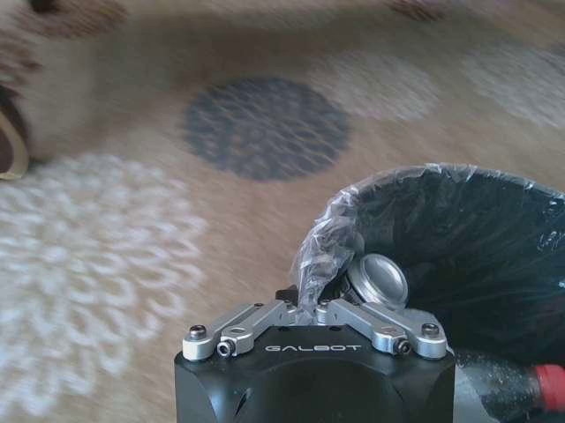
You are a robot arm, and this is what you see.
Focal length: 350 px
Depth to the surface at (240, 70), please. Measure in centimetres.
89.4 centimetres

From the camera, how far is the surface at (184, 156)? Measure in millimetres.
682 millimetres

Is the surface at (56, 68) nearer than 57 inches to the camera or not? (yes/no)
yes

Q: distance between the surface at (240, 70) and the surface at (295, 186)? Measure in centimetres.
42.1 centimetres

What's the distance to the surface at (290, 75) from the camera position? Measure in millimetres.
900 millimetres

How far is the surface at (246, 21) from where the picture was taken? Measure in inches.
42.5 inches

